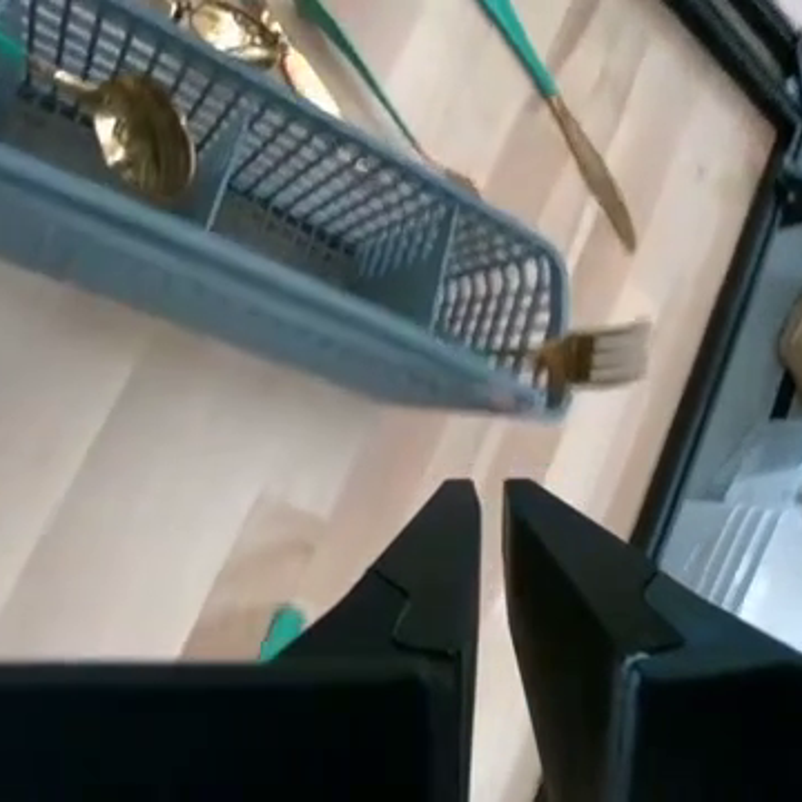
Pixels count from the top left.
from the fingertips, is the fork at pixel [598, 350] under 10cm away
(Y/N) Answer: N
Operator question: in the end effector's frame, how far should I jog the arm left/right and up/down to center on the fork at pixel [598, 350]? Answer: 7.0cm right, 3.9cm down
